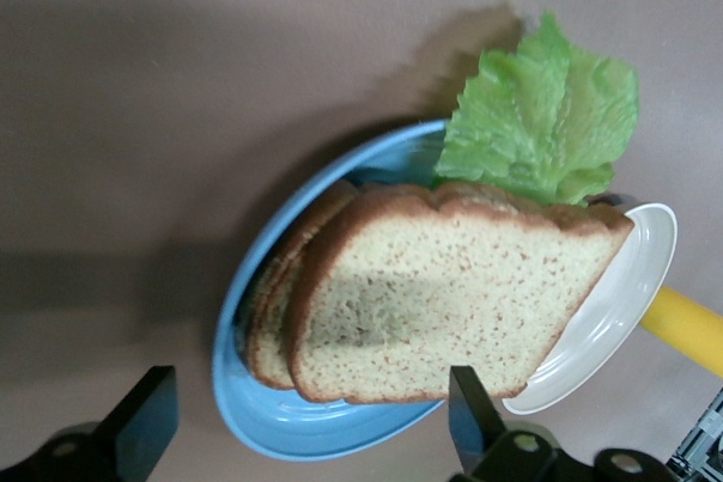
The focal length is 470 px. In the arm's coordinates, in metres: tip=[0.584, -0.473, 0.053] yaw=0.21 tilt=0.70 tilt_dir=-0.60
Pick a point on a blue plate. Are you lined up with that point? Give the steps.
Blue plate: pixel (265, 416)
Spot straight below the gripper: (291, 338)
Offset right in the image ≈ -0.011 m
Offset up in the image ≈ -0.074 m
Image right, in the arm's axes = (cos(yaw), sin(yaw)) = (cos(0.21), sin(0.21)) = (0.978, 0.208)
Image up, in the arm's axes = (-sin(yaw), cos(yaw)) = (-0.208, 0.978)
Move = offset right × image right + offset up × image up = -0.011 × (0.978, 0.208) + (-0.074) × (-0.208, 0.978) = (0.005, -0.075) m
New position = tip + move = (0.584, -0.473) + (0.005, -0.075) = (0.589, -0.548) m
Distance to move = √(0.005² + (-0.075)²) = 0.075 m
Lined up (within 0.02 m)? 0.075 ≥ 0.02, so no
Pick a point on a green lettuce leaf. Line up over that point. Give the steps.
Green lettuce leaf: pixel (545, 123)
Spot straight below the gripper: (291, 338)
Offset right in the image ≈ 0.131 m
Offset up in the image ≈ 0.057 m
Image right, in the arm's axes = (cos(yaw), sin(yaw)) = (cos(0.21), sin(0.21)) = (0.978, 0.208)
Image up, in the arm's axes = (-sin(yaw), cos(yaw)) = (-0.208, 0.978)
Move = offset right × image right + offset up × image up = 0.131 × (0.978, 0.208) + 0.057 × (-0.208, 0.978) = (0.116, 0.083) m
New position = tip + move = (0.584, -0.473) + (0.116, 0.083) = (0.700, -0.390) m
Distance to move = √(0.116² + 0.083²) = 0.143 m
Already lined up (within 0.02 m)? 0.143 ≥ 0.02, so no
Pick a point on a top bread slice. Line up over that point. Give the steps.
Top bread slice: pixel (449, 296)
Spot straight below the gripper: (291, 338)
Offset right in the image ≈ 0.065 m
Offset up in the image ≈ 0.003 m
Image right, in the arm's axes = (cos(yaw), sin(yaw)) = (cos(0.21), sin(0.21)) = (0.978, 0.208)
Image up, in the arm's axes = (-sin(yaw), cos(yaw)) = (-0.208, 0.978)
Move = offset right × image right + offset up × image up = 0.065 × (0.978, 0.208) + 0.003 × (-0.208, 0.978) = (0.063, 0.016) m
New position = tip + move = (0.584, -0.473) + (0.063, 0.016) = (0.647, -0.457) m
Distance to move = √(0.063² + 0.016²) = 0.065 m
Already lined up (within 0.02 m)? 0.065 ≥ 0.02, so no
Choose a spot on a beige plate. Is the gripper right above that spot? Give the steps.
Beige plate: pixel (629, 291)
Spot straight below the gripper: (291, 338)
Offset right in the image ≈ 0.333 m
Offset up in the image ≈ -0.161 m, after correcting for the viewing angle (in raw pixels, the point is above the landing spot)
Image right, in the arm's axes = (cos(yaw), sin(yaw)) = (cos(0.21), sin(0.21)) = (0.978, 0.208)
Image up, in the arm's axes = (-sin(yaw), cos(yaw)) = (-0.208, 0.978)
Move = offset right × image right + offset up × image up = 0.333 × (0.978, 0.208) + (-0.161) × (-0.208, 0.978) = (0.359, -0.088) m
New position = tip + move = (0.584, -0.473) + (0.359, -0.088) = (0.943, -0.561) m
Distance to move = √(0.359² + (-0.088)²) = 0.370 m
Lined up (within 0.02 m)? 0.370 ≥ 0.02, so no
